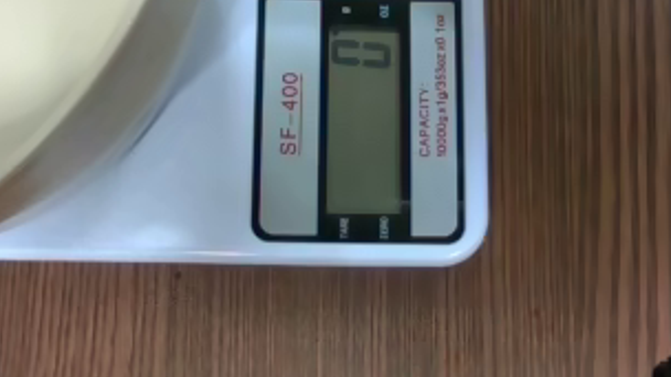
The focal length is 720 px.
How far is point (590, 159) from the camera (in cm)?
20.5
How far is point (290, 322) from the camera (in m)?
0.205
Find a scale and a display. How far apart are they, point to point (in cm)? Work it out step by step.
Scale: pixel (305, 162), depth ~ 19.1 cm
Display: pixel (365, 47), depth ~ 19.6 cm
Offset across the image ~ 3.5 cm
Depth offset = 19.6 - 19.1 = 0.5 cm
Distance = sqrt(offset across the image**2 + depth offset**2) = sqrt(3.5**2 + 0.5**2) = 3.5 cm
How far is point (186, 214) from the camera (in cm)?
19.0
